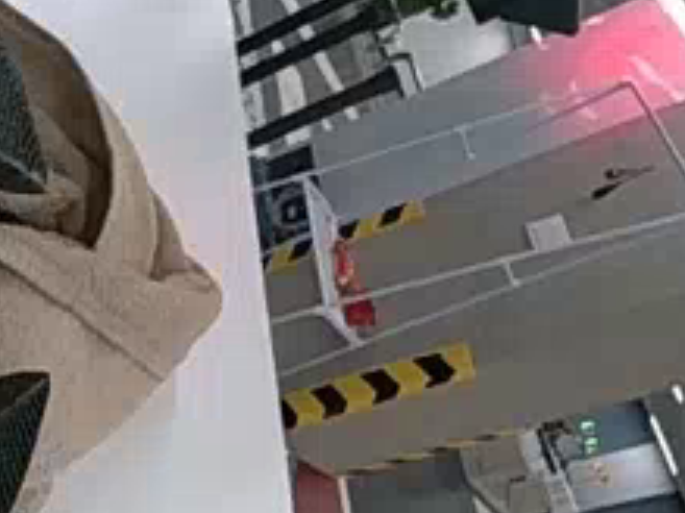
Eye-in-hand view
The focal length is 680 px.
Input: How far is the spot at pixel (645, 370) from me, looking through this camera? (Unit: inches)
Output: roughly 97.4in
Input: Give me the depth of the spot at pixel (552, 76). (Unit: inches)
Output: roughly 106.7in
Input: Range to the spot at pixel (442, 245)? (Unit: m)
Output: roughly 2.447m
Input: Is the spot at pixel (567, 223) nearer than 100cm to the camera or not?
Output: no
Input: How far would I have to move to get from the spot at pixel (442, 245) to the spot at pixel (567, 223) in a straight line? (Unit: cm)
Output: roughly 41.9cm
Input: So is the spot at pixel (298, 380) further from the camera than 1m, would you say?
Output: yes
